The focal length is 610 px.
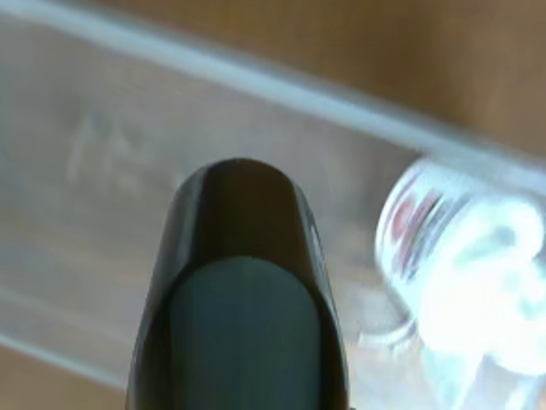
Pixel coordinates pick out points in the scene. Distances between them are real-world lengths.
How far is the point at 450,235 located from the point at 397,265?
4.7cm

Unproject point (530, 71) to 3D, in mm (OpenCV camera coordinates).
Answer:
(120, -62, 303)

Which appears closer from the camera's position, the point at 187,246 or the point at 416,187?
the point at 187,246

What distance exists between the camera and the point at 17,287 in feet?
1.088

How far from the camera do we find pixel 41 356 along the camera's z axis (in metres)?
0.341

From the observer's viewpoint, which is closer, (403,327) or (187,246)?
(187,246)

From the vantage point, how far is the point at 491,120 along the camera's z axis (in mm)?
308

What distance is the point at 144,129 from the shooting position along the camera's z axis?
0.311 m

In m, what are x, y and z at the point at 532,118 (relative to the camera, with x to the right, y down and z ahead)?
(0.123, -0.041, 0.308)

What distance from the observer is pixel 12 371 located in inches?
13.52

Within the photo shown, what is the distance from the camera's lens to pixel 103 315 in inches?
13.16

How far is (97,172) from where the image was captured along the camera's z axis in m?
0.317

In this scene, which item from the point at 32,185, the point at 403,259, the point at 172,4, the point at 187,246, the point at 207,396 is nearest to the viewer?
the point at 207,396

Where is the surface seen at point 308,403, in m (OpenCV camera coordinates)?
(0.005, 0.026, 0.079)

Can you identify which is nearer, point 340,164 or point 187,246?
point 187,246

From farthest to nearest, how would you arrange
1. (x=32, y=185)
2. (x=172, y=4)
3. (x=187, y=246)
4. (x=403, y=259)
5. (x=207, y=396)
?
(x=32, y=185) > (x=172, y=4) > (x=403, y=259) > (x=187, y=246) > (x=207, y=396)

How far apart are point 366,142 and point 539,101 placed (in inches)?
3.23

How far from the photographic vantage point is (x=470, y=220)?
0.712 feet

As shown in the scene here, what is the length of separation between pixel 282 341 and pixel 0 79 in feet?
0.920

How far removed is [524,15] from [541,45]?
0.016m

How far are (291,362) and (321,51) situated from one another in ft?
0.793

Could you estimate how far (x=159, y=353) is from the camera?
0.268 ft

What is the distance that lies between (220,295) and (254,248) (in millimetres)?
11
